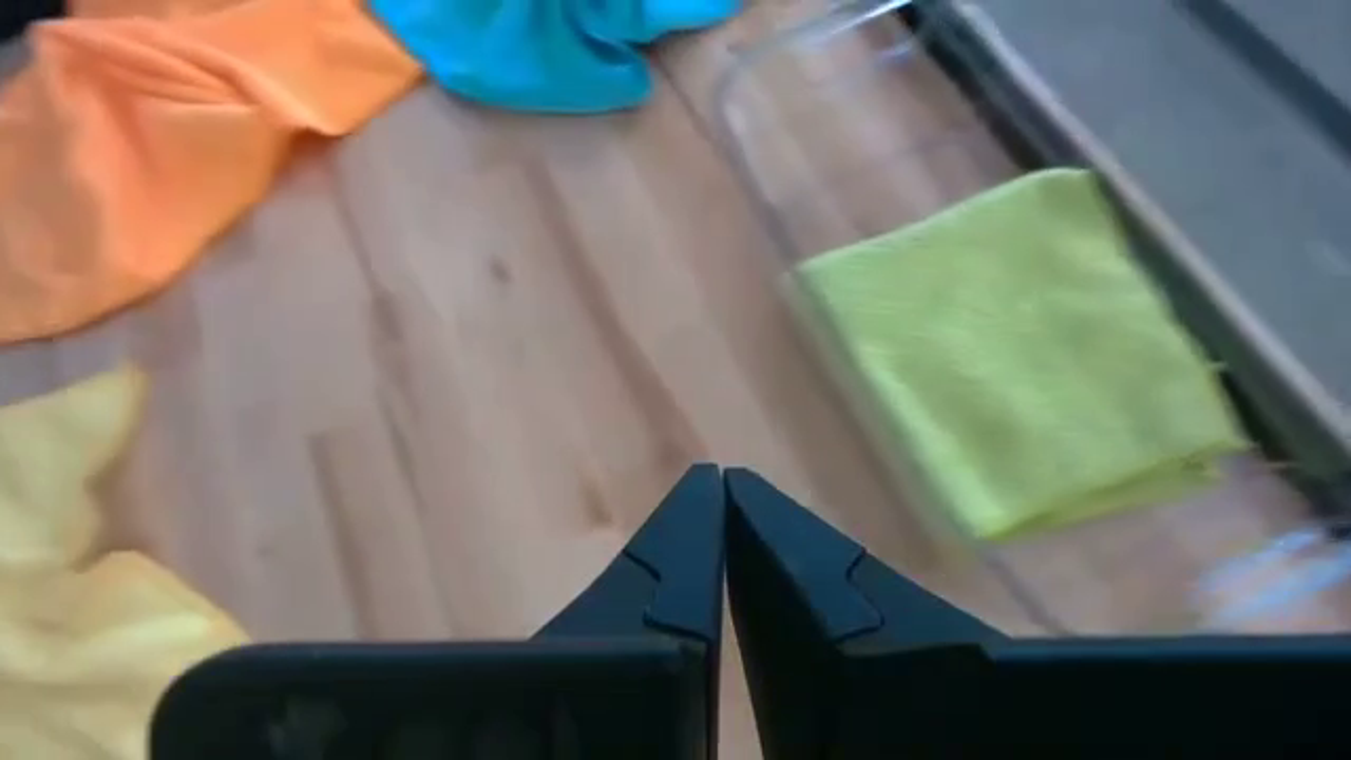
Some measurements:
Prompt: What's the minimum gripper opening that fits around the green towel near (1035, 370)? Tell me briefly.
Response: About 13.2 centimeters across.

